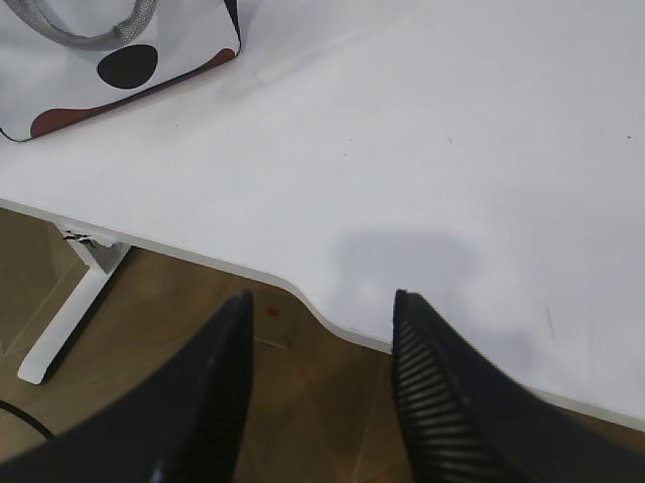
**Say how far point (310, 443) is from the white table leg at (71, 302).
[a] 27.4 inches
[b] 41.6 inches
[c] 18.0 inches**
a

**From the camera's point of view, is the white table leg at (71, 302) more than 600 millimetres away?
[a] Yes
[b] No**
a

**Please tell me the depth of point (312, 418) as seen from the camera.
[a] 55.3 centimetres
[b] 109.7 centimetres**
b

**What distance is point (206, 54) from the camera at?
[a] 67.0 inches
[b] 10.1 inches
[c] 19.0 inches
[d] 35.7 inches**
c

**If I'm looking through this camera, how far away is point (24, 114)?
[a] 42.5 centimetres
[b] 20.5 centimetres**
a

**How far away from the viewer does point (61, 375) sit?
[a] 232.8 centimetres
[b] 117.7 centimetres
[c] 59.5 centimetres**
b

